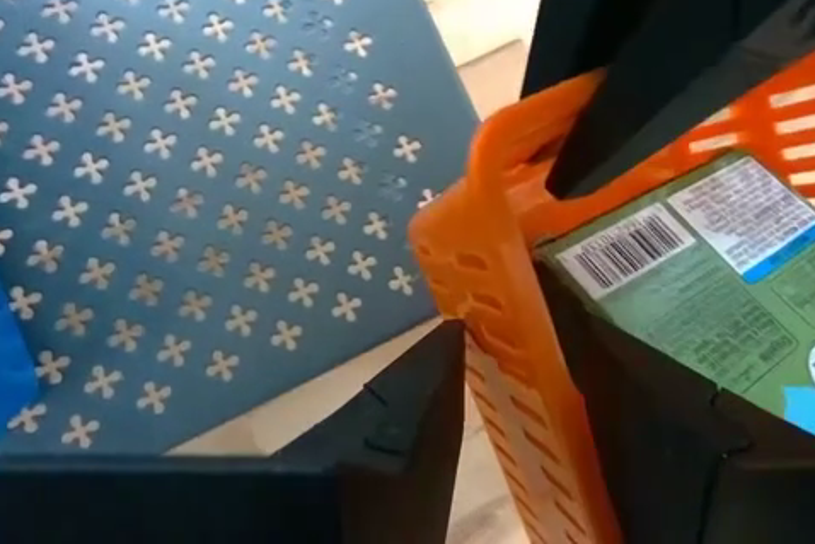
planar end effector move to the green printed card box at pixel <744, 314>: Right: 1.7 inches, up: 0.2 inches
